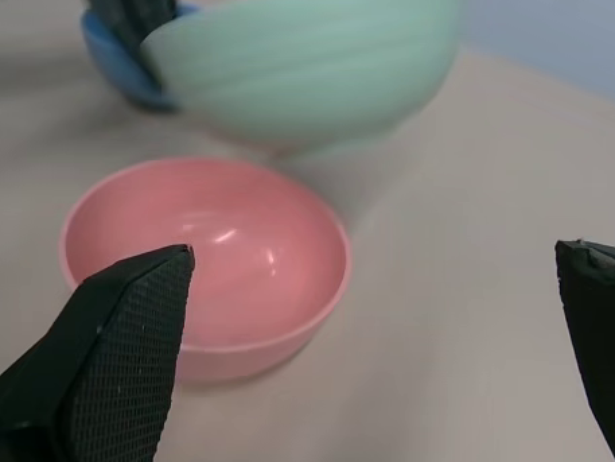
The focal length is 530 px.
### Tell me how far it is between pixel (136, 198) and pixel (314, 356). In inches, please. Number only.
4.8

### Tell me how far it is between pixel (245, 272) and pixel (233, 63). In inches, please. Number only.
5.2

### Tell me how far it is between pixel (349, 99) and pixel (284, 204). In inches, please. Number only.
4.2

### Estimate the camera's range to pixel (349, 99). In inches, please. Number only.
8.0

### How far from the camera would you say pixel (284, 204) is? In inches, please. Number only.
11.8

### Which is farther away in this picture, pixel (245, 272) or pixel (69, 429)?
pixel (245, 272)

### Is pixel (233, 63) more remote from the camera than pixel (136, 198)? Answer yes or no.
no

